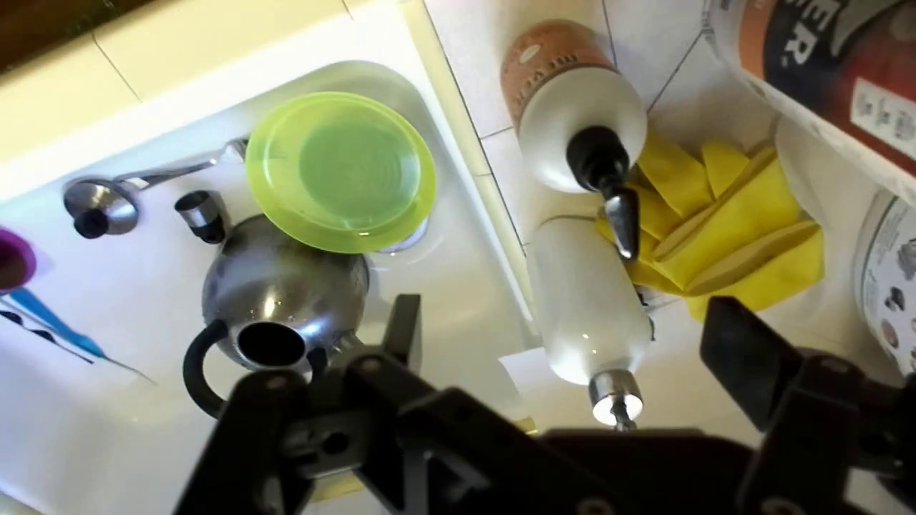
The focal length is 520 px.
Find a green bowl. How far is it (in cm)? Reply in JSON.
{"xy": [343, 171], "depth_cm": 54.2}
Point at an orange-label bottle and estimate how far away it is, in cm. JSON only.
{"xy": [550, 71], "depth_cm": 27.6}
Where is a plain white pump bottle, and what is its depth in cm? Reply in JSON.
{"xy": [594, 300], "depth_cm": 36.5}
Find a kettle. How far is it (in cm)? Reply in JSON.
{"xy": [286, 286], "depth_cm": 58.5}
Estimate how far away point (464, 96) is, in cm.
37.5
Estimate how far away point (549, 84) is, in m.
0.27
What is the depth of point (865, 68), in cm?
21.3
